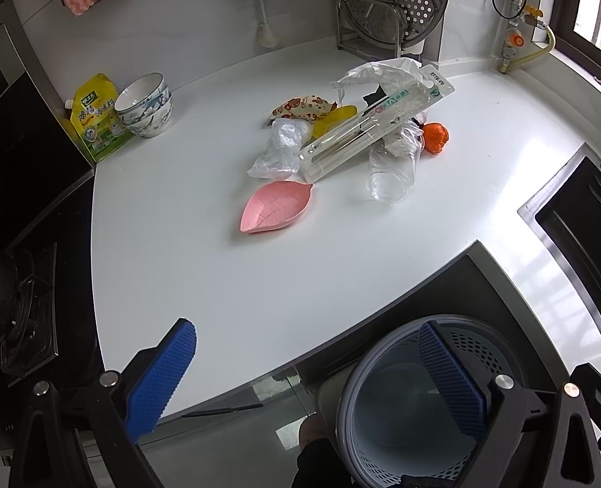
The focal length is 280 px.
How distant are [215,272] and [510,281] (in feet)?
1.145

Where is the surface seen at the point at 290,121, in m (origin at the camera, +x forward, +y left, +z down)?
(0.336, 0.014, -0.159)

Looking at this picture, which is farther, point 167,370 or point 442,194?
point 442,194

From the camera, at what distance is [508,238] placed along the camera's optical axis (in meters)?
0.281

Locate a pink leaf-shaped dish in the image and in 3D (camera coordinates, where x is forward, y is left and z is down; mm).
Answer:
[273,212], at (338, 33, -38)

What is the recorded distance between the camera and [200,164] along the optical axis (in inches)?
16.10

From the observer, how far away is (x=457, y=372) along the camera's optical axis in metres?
0.072

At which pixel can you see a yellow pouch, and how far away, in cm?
[92, 120], 42.4 cm

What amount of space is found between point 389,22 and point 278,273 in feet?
1.774

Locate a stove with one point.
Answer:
[40, 333]

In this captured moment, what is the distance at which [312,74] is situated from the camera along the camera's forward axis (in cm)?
52.2

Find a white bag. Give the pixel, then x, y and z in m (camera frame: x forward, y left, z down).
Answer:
(380, 72), at (0.291, -0.099, -0.216)

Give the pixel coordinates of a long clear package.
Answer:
(371, 131)

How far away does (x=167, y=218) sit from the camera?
0.361 m

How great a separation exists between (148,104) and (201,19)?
0.223 metres

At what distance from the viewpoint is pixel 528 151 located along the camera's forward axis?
35.2 cm

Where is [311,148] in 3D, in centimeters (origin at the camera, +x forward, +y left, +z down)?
(34.8, -1.4, -12.5)

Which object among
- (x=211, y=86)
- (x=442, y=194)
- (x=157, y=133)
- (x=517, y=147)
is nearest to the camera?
(x=442, y=194)

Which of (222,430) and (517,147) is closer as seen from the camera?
(517,147)

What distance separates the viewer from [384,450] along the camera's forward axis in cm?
39.5

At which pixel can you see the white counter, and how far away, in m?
(216, 267), 0.312 m

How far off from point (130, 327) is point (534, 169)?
64.8 cm

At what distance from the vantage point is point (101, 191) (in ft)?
1.397
